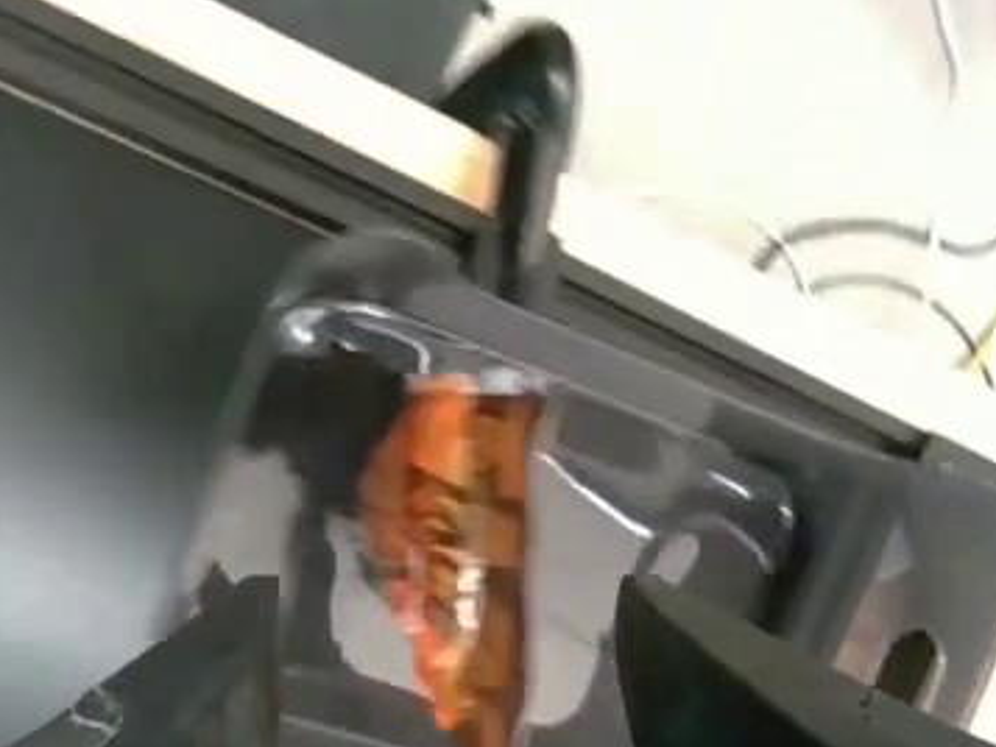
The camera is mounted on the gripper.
The gap from the gripper tips to the orange-red packet @ <461, 561> is around 8.6 cm.
